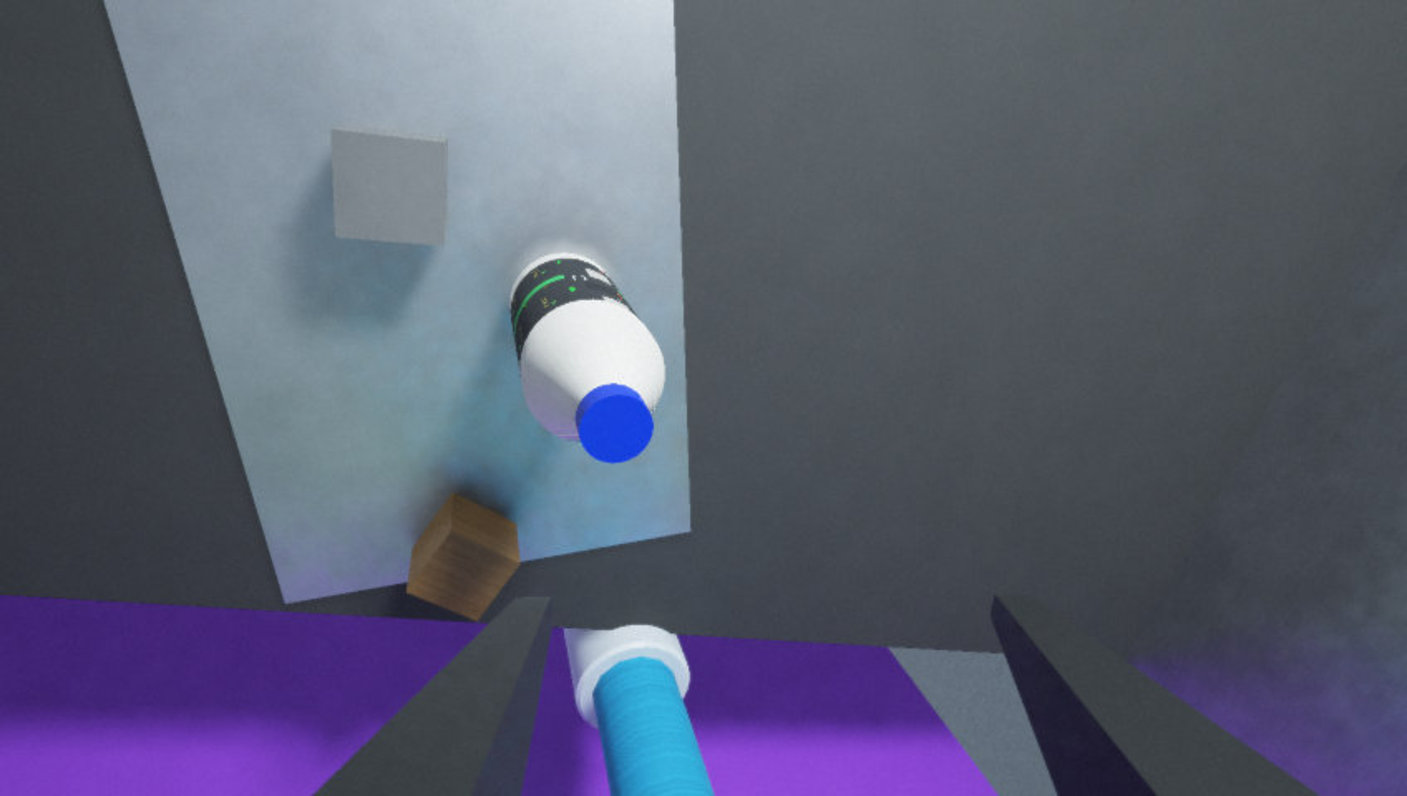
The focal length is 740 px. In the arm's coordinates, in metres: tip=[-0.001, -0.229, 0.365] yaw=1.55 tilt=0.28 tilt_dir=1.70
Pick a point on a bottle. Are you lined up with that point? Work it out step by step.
Bottle: pixel (584, 357)
Going straight down, the gripper lands at: (543, 212)
Gap right in the image ≈ 0.001 m
Gap up in the image ≈ -0.039 m
Image right, in the arm's axes = (cos(yaw), sin(yaw)) = (cos(1.55), sin(1.55)) = (0.021, 1.000)
Image up, in the arm's axes = (-sin(yaw), cos(yaw)) = (-1.000, 0.021)
Move = gap right · image right + gap up · image up = 0.001 · (0.021, 1.000) + (-0.039) · (-1.000, 0.021) = (0.039, 0.000) m
New position = tip + move = (-0.001, -0.229) + (0.039, 0.000) = (0.038, -0.229) m
Length of the move = √(0.039² + 0.000²) = 0.039 m
Lined up (within 0.02 m)? 0.039 ≥ 0.02, so no
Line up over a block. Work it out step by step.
Block: pixel (389, 184)
Going straight down, the gripper lands at: (543, 212)
Gap right in the image ≈ -0.078 m
Gap up in the image ≈ 0.023 m
Image right, in the arm's axes = (cos(yaw), sin(yaw)) = (cos(1.55), sin(1.55)) = (0.021, 1.000)
Image up, in the arm's axes = (-sin(yaw), cos(yaw)) = (-1.000, 0.021)
Move = gap right · image right + gap up · image up = -0.078 · (0.021, 1.000) + 0.023 · (-1.000, 0.021) = (-0.025, -0.078) m
New position = tip + move = (-0.001, -0.229) + (-0.025, -0.078) = (-0.026, -0.307) m
Length of the move = √((-0.025)² + (-0.078)²) = 0.082 m
Lined up before moving (within 0.02 m)? 0.082 ≥ 0.02, so no
